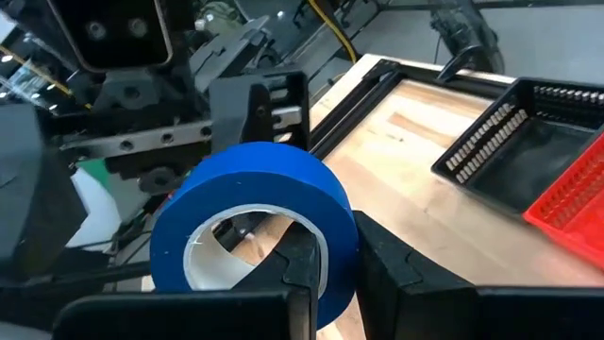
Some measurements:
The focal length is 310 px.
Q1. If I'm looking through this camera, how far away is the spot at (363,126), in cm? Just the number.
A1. 58

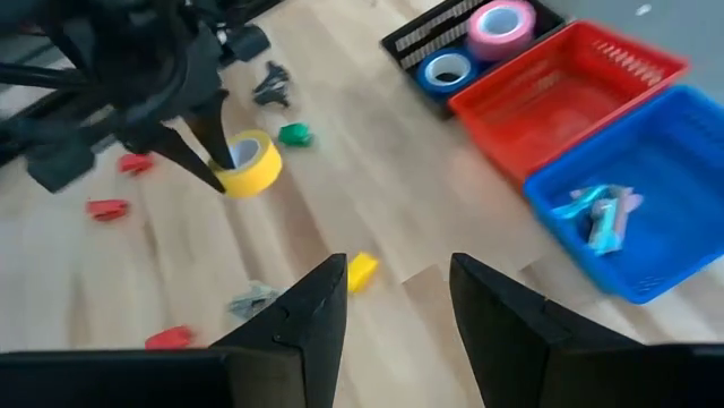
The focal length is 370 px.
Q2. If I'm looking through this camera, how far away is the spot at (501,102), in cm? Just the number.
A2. 37

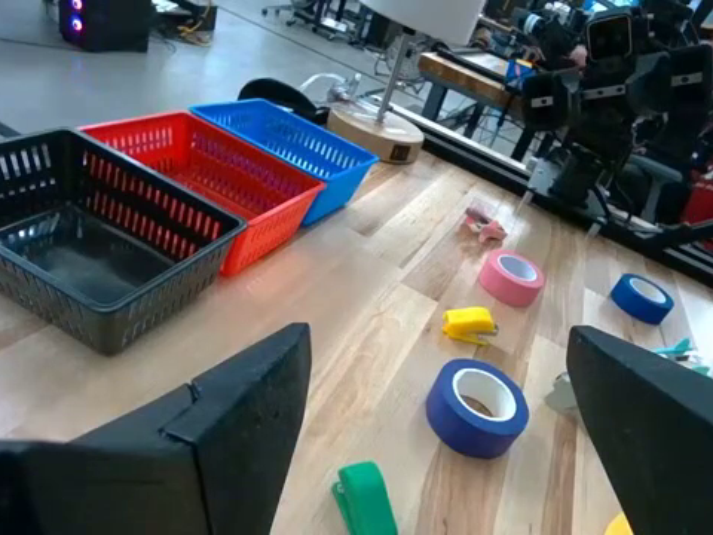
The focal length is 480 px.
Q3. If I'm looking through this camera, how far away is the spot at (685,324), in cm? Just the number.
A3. 53

